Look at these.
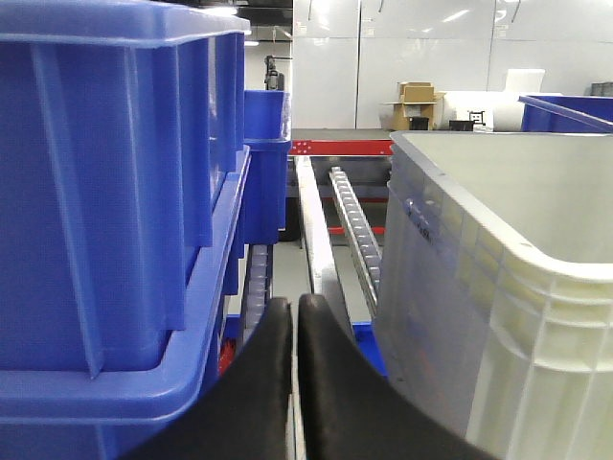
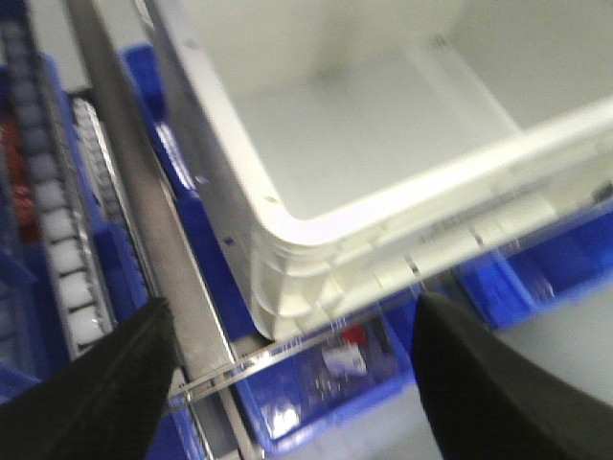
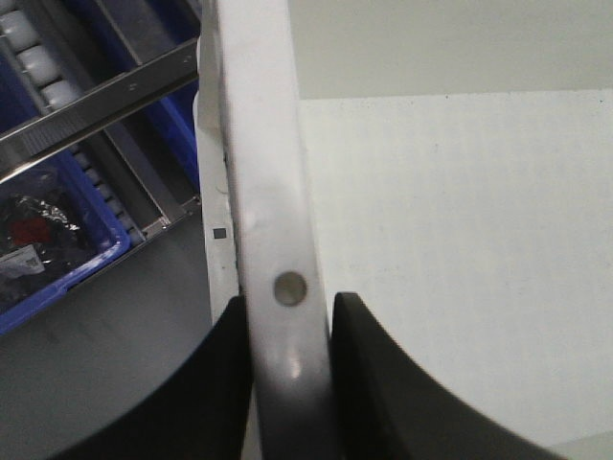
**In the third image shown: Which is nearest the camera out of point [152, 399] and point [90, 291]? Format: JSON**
{"estimate": "point [152, 399]"}

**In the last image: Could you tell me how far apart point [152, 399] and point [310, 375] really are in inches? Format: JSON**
{"estimate_in": 1.2}

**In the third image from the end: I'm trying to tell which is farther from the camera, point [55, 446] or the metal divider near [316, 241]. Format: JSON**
{"estimate": "metal divider near [316, 241]"}

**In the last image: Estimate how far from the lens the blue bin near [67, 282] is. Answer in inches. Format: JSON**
{"estimate_in": 31.0}

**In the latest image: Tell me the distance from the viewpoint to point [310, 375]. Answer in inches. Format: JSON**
{"estimate_in": 3.6}

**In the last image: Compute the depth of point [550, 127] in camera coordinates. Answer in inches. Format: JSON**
{"estimate_in": 14.5}

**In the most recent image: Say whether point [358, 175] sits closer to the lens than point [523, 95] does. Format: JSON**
{"estimate": true}

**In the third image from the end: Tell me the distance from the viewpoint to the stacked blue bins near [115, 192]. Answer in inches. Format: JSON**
{"estimate_in": 7.6}

